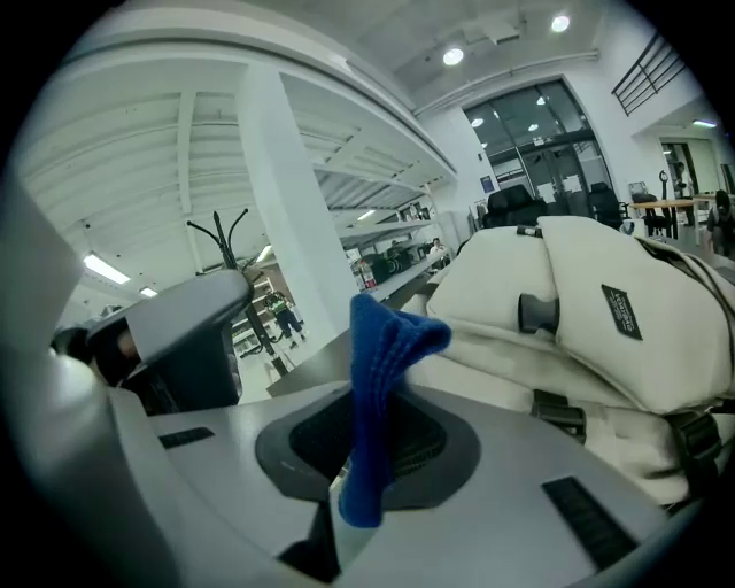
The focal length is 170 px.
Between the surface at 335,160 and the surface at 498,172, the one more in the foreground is the surface at 335,160.
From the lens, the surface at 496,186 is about 3.68 meters away.
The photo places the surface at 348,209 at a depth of 1.80 meters.
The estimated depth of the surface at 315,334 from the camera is 0.80 meters.
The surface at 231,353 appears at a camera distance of 0.11 meters.
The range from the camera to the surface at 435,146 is 2.64 meters.
